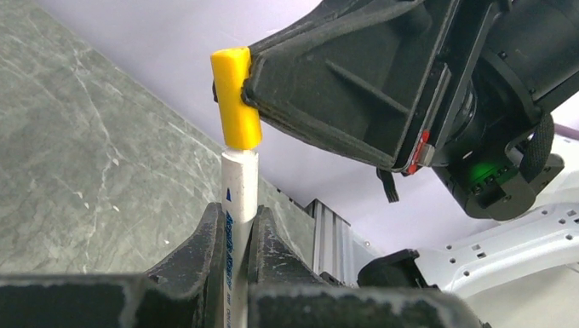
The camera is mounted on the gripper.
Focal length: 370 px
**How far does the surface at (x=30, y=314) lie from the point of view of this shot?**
About 3.0 cm.

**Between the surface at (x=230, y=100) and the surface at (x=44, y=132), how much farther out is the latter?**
About 28.6 cm.

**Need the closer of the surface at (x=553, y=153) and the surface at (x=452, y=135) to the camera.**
The surface at (x=452, y=135).

